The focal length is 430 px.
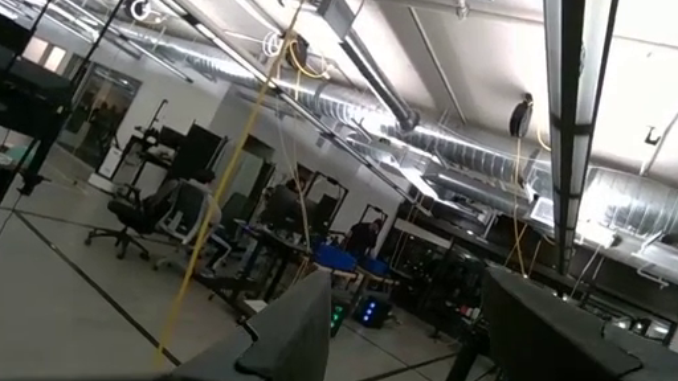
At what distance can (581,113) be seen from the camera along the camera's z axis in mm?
1837

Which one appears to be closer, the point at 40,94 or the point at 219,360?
the point at 219,360

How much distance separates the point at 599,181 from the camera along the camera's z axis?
4241mm

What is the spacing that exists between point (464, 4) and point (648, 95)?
1.513m

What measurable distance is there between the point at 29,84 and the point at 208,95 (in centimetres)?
361.2

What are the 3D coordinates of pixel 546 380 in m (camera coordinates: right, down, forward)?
(0.036, 0.033, 0.071)

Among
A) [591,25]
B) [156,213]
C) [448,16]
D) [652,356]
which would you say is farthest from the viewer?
[156,213]

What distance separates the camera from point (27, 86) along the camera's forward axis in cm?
229.1

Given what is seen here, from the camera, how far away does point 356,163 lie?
20.088ft

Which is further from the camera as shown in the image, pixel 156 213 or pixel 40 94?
pixel 156 213

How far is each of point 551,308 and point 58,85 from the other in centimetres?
283.7

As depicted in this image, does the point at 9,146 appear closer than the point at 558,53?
No

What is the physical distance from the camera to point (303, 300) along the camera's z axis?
84mm

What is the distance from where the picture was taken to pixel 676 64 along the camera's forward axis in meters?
2.610

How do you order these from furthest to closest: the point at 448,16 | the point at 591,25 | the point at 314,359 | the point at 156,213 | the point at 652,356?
the point at 156,213, the point at 448,16, the point at 591,25, the point at 314,359, the point at 652,356

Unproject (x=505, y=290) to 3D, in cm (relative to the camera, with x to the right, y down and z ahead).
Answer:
(3.5, 2.1, 8.7)

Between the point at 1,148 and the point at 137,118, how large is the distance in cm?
354.7

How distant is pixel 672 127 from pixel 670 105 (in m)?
0.341

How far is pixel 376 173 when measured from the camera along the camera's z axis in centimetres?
611.5

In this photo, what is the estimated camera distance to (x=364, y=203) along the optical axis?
6055 mm

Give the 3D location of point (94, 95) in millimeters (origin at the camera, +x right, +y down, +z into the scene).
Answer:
(-3192, -1235, 5835)

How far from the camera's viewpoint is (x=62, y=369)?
2495 mm

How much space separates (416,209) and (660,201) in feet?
9.532
